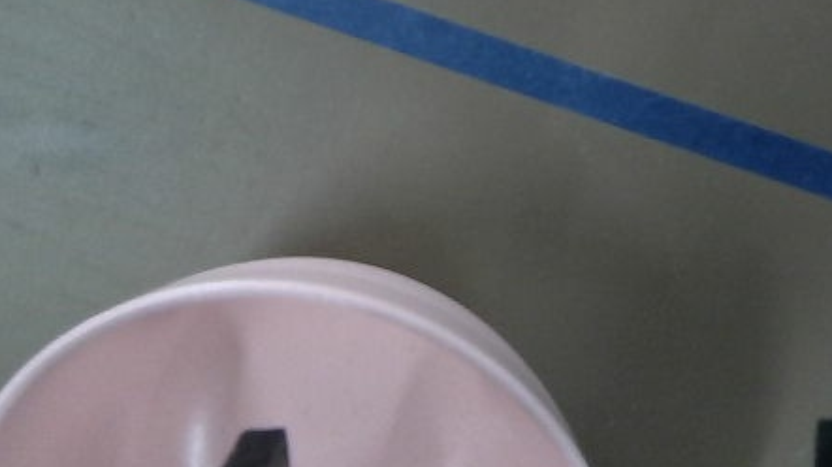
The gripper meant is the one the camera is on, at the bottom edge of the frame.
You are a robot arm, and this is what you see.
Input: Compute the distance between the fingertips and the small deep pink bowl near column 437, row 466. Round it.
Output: Around 5 cm
